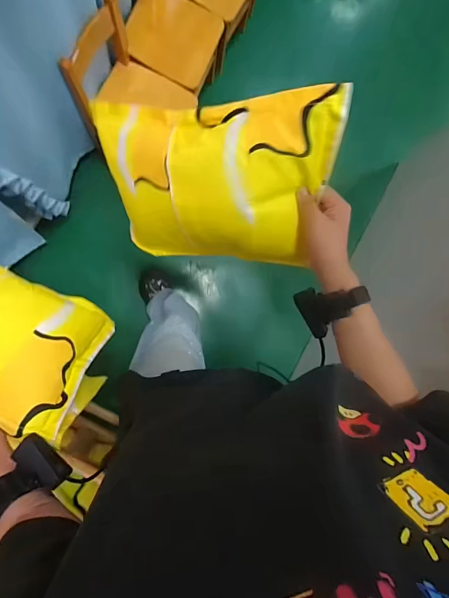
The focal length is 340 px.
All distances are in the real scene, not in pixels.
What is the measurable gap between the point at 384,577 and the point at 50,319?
19.56 inches

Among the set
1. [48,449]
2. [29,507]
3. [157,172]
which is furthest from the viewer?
[157,172]

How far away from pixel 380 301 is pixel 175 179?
1284mm

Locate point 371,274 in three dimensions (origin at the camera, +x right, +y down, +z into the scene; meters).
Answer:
(0.652, -0.109, 1.535)

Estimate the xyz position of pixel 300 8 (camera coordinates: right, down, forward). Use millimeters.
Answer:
(451, -1710, 2060)

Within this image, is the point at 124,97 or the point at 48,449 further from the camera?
the point at 124,97

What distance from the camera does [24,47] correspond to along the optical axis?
731mm

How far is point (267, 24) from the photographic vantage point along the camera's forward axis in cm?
215.9

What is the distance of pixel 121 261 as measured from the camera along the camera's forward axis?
133.2 cm

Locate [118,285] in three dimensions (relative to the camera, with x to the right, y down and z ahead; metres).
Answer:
(-0.401, -0.049, 1.305)

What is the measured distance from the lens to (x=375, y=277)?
1.519 m

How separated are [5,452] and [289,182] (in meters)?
0.505

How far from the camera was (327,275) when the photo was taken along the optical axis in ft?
1.508

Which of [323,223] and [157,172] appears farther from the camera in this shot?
[157,172]

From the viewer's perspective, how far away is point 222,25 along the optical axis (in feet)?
3.824

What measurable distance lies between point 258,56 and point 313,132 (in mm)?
2325

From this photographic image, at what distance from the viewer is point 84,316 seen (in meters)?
0.569

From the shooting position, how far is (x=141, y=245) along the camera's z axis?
687mm

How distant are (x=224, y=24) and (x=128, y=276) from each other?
0.924m

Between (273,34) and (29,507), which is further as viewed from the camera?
(273,34)

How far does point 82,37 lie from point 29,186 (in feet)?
1.299

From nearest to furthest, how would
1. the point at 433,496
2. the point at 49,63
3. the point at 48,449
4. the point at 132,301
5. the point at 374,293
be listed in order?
the point at 433,496 < the point at 48,449 < the point at 49,63 < the point at 132,301 < the point at 374,293

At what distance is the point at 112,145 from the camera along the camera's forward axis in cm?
54.2
